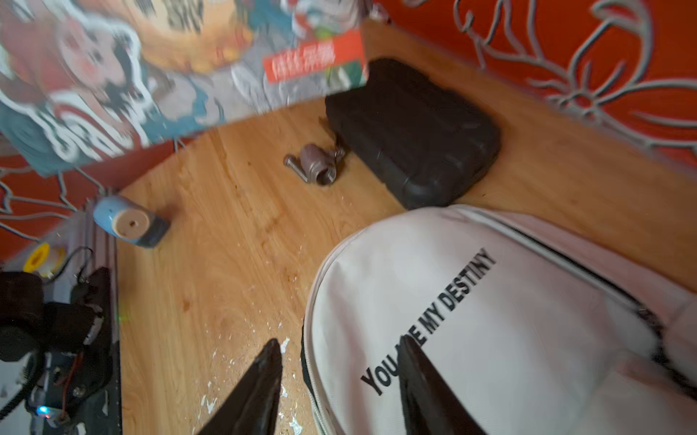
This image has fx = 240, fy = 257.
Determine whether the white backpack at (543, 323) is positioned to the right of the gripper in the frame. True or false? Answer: True
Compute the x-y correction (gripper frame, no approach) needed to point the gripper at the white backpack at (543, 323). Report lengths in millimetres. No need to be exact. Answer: Move the gripper 184 millimetres right and 97 millimetres down.
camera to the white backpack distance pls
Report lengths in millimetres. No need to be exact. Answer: Somewhere near 223 millimetres.
